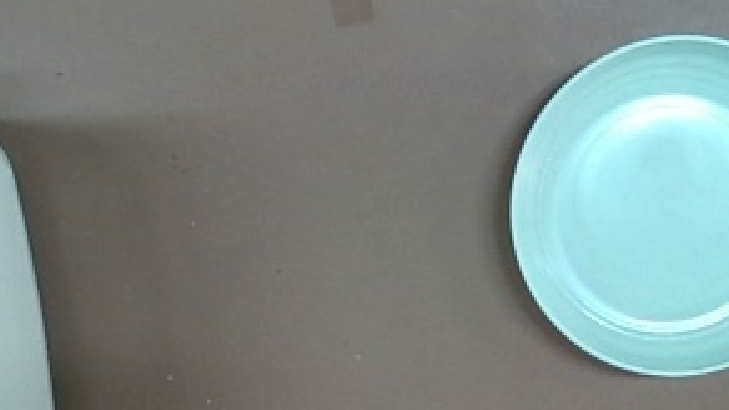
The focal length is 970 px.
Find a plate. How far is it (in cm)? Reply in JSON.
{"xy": [677, 203], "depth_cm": 57.8}
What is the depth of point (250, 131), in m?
0.574
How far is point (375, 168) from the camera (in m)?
0.578
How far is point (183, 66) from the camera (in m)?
0.569
